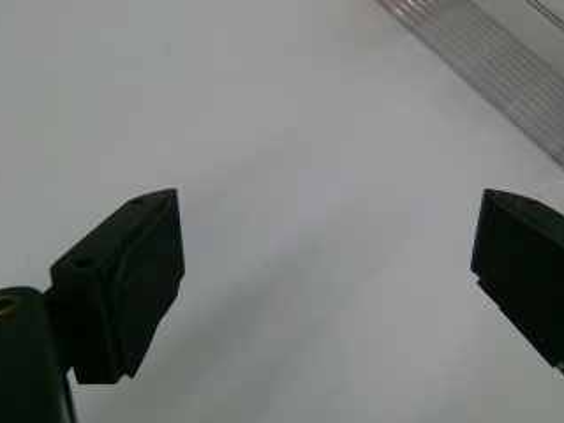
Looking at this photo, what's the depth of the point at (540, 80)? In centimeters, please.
31.5 cm
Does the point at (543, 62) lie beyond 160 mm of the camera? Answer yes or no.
yes
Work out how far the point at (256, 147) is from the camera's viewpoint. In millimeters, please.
235 mm
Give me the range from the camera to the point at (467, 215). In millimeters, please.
241 mm
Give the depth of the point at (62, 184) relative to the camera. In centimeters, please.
20.3 cm
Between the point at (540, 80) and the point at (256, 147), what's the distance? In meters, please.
0.262 m
